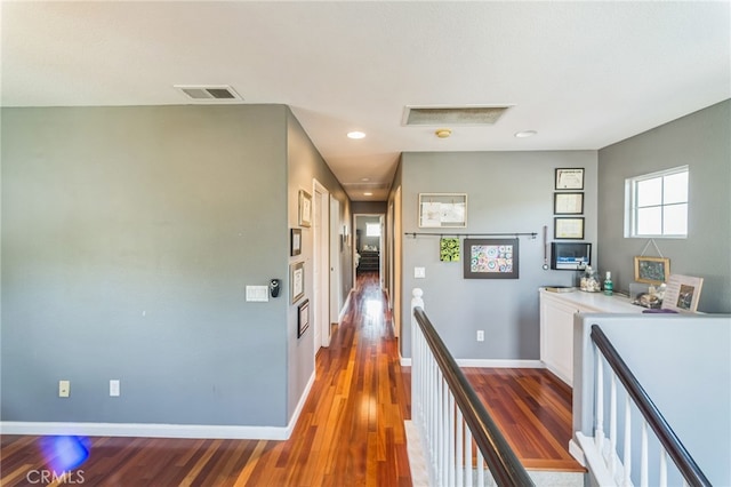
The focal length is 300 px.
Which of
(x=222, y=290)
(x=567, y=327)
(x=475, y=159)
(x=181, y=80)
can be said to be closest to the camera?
(x=181, y=80)

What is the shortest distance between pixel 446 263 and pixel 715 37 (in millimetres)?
2428

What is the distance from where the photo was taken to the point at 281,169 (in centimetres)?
217

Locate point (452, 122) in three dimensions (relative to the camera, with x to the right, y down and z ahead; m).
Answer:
(0.73, -1.01, 2.47)

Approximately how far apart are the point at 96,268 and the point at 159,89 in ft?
4.55

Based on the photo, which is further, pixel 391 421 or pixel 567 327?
pixel 567 327

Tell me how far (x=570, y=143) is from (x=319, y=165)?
8.69 ft

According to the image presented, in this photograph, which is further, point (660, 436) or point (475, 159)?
point (475, 159)

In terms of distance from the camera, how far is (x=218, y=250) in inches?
86.3

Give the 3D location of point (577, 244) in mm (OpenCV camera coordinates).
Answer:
(2339, 6, 3266)

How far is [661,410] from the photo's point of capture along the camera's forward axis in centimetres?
189

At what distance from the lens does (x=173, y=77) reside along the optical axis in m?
1.78

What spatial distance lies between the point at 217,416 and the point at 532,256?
11.1 ft

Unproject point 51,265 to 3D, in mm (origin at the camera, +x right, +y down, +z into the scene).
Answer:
(-2344, 166, 2211)

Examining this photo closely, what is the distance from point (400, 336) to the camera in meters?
3.46

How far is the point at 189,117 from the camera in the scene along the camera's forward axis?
218cm

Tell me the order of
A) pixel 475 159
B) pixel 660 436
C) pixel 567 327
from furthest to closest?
1. pixel 475 159
2. pixel 567 327
3. pixel 660 436

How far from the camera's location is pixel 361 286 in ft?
28.8

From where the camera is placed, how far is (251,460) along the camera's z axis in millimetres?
1979

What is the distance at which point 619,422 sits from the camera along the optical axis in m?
1.95

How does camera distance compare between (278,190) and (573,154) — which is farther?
(573,154)

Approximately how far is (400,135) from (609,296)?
257 cm

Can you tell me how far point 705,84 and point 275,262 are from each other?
9.93ft
